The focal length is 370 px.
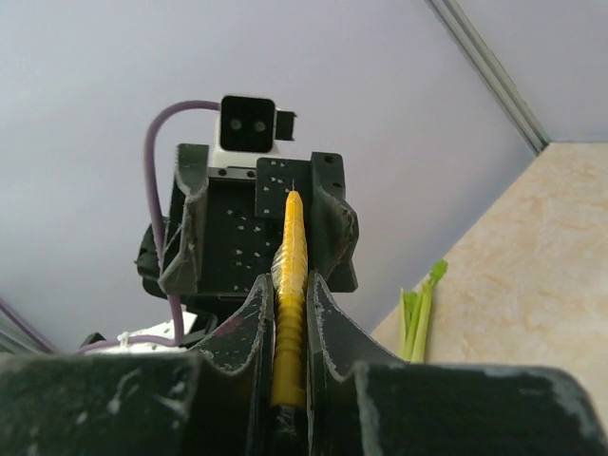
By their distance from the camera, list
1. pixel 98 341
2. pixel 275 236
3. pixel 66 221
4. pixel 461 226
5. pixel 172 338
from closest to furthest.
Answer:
pixel 275 236, pixel 172 338, pixel 98 341, pixel 66 221, pixel 461 226

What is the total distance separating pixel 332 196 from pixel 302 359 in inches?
4.70

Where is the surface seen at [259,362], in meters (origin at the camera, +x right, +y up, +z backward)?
(-0.009, -0.027, -0.077)

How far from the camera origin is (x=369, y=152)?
75.8 centimetres

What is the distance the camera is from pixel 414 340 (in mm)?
652

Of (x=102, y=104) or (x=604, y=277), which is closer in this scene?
(x=604, y=277)

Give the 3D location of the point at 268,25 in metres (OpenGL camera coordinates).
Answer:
(-0.064, 0.370, -0.663)

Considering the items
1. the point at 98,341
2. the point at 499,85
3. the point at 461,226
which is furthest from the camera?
the point at 461,226

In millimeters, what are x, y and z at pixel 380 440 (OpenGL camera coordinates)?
(6, -17, -31)

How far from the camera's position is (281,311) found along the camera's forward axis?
0.375ft

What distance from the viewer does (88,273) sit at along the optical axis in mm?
702

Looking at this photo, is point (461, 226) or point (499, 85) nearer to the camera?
point (499, 85)

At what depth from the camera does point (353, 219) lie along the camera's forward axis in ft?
0.526

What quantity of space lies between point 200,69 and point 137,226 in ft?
1.015

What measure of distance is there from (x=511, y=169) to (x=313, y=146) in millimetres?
460

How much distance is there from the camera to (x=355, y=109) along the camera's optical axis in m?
0.732

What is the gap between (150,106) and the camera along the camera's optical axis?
2.150 ft

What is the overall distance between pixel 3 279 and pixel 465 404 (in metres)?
0.858

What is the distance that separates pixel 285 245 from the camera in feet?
0.474

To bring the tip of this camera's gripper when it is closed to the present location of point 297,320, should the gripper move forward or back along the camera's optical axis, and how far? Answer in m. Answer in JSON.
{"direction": "back", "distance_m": 0.038}

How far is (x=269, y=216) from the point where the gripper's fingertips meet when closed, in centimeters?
9.9

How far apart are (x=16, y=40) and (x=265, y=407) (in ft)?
2.492

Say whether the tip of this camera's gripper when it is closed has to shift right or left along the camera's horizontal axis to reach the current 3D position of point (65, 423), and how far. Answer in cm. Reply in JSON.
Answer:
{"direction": "left", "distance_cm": 1.6}

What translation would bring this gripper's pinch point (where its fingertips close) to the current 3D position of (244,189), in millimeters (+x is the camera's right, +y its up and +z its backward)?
(-38, 49, -110)

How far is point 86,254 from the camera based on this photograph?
2.272 feet

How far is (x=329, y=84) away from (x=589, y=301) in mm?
549

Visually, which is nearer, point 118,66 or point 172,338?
point 172,338
